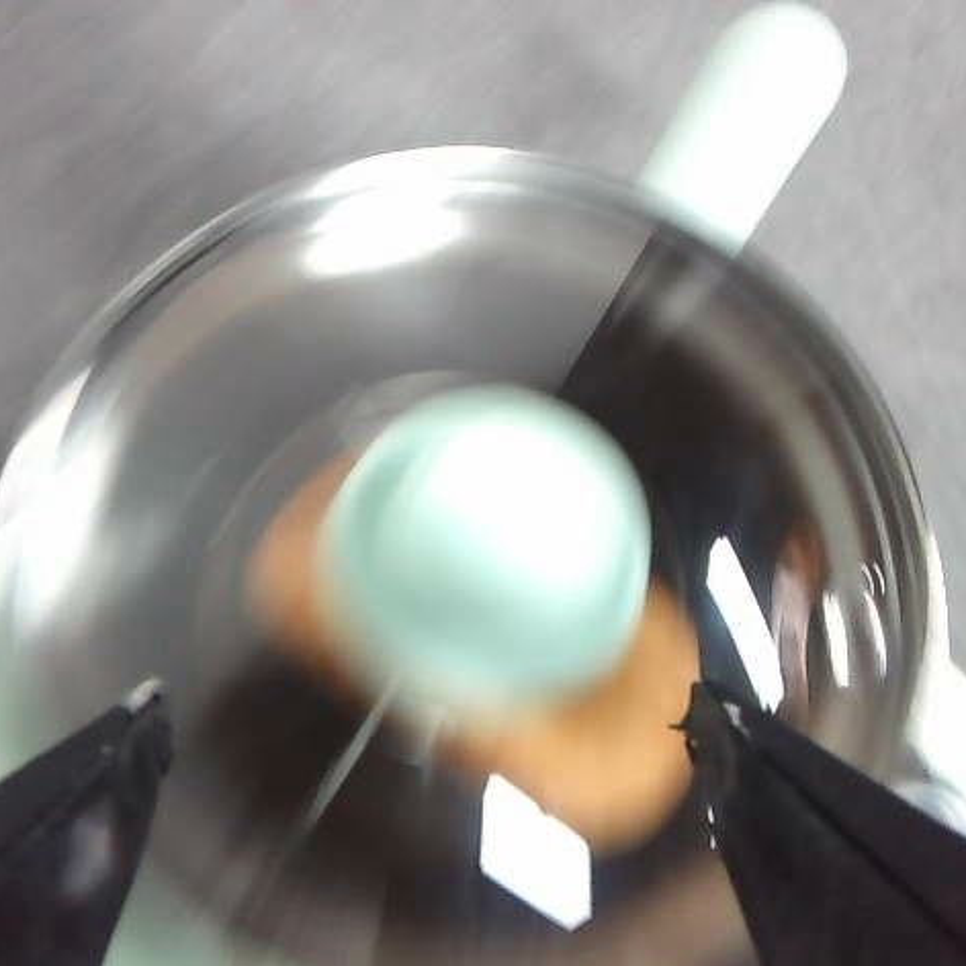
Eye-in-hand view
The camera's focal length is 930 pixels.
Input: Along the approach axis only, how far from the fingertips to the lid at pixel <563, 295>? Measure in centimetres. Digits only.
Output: 9.4
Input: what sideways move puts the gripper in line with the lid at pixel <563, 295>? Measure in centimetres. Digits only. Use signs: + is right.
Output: +2.7
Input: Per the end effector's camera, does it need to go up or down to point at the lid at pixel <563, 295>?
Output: up
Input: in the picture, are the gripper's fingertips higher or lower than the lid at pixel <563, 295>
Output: lower
